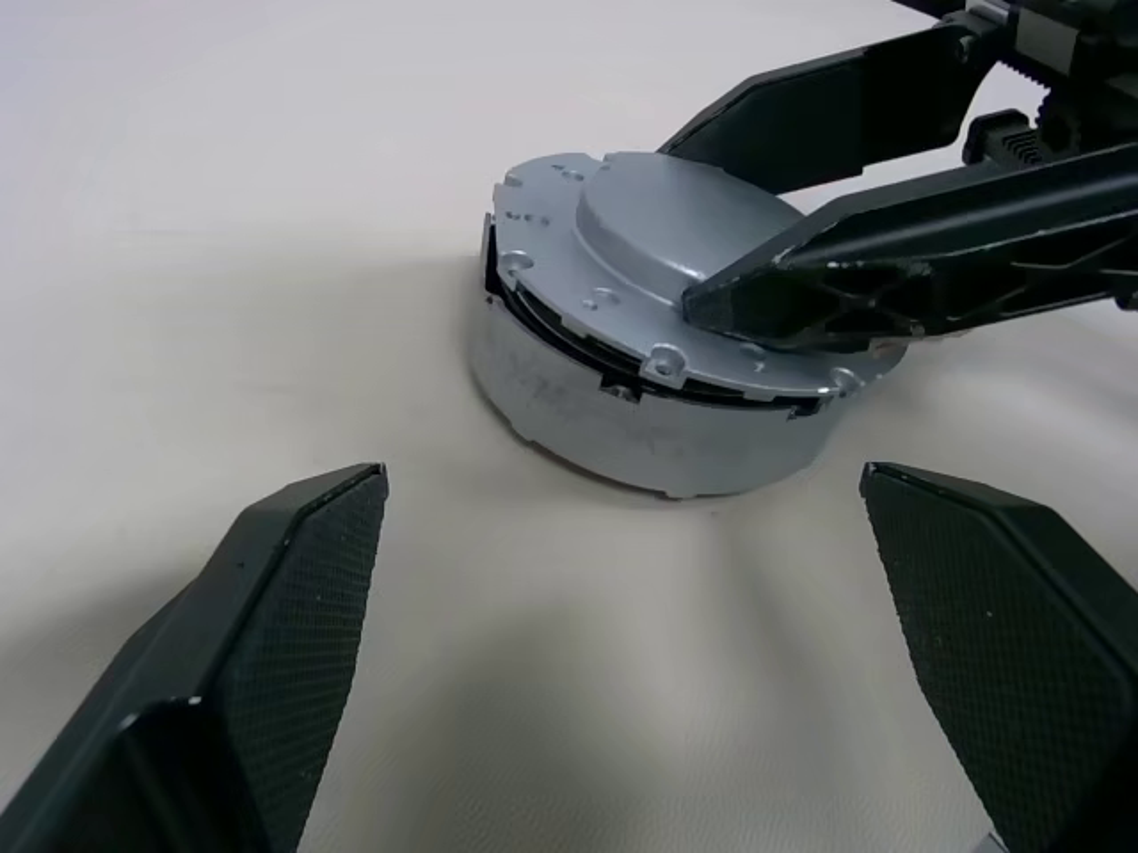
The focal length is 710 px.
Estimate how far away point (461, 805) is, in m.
0.097
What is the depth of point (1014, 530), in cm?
7.0
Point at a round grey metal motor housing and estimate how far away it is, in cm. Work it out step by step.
Location: (678, 409)
Opposite edges: (486, 275), (870, 381)
Apparent size = √((870 - 486)² + (381 - 275)²) = 398 px
Actual size ≈ 7.7 cm
Distance from the camera = focal length × actual size / apparent size = 710 × 7.7 / 398 = 13.7 cm
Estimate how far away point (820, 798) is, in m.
0.109
